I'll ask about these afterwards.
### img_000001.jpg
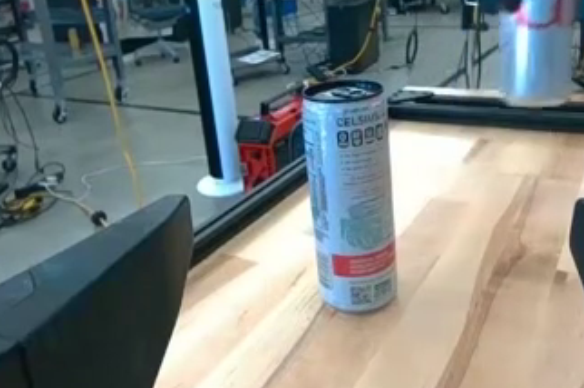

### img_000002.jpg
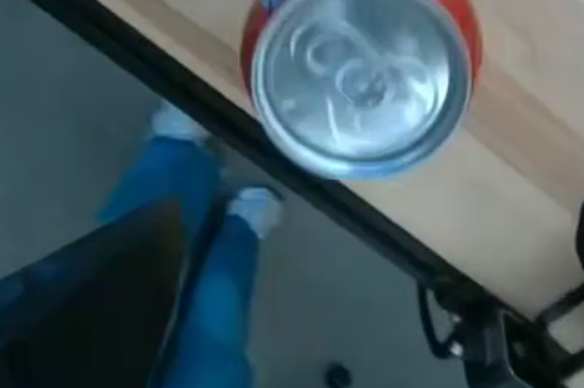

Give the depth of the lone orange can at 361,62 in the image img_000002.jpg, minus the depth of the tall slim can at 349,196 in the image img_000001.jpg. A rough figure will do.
-240 millimetres.
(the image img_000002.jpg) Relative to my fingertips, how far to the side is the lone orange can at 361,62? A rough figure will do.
Left: 2 millimetres.
